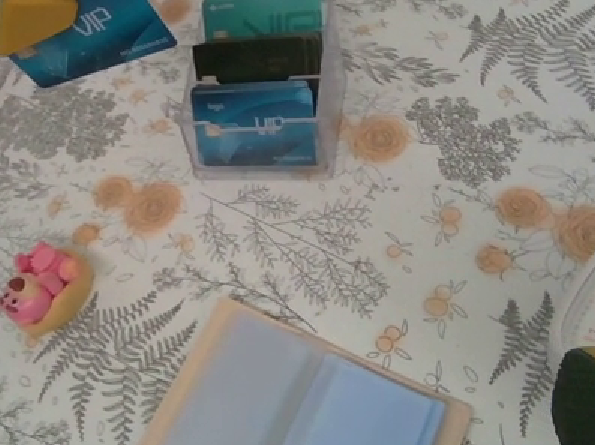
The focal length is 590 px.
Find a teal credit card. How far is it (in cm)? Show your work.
Location: (285, 11)
Endpoints: (204, 18), (321, 8)
Apparent size = √((321 − 204)² + (18 − 8)²) = 117 px
Physical size ≈ 9.0 cm
Depth = focal length × physical size ÷ apparent size = 590 × 9.0 ÷ 117 = 45.4 cm
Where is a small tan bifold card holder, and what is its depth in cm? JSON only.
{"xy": [279, 426], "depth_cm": 32.3}
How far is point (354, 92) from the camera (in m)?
0.45
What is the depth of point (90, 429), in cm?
36.1
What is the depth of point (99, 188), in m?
0.47
